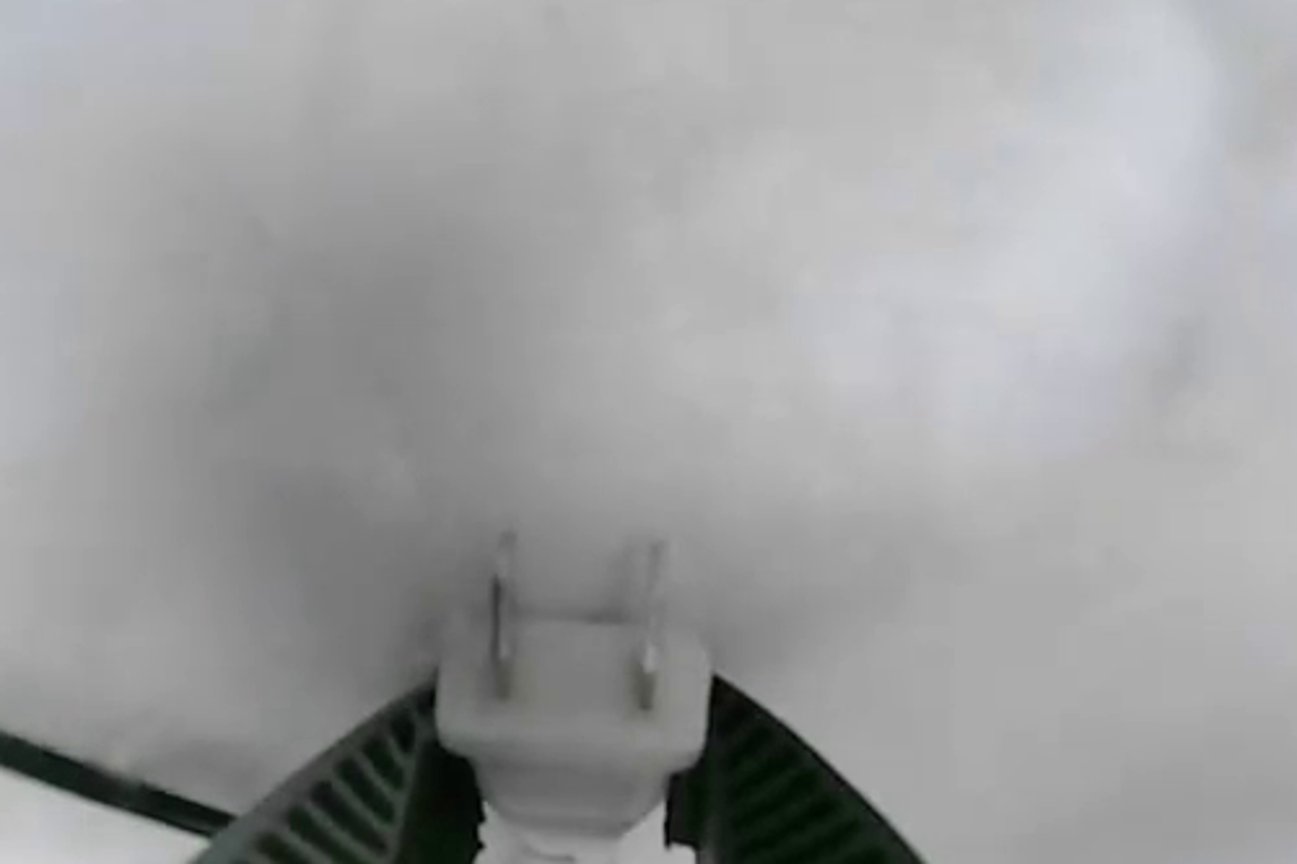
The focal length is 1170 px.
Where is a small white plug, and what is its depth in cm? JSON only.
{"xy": [571, 714], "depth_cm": 10.9}
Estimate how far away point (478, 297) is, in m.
0.081
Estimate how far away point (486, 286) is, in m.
0.081
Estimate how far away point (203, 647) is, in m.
0.106
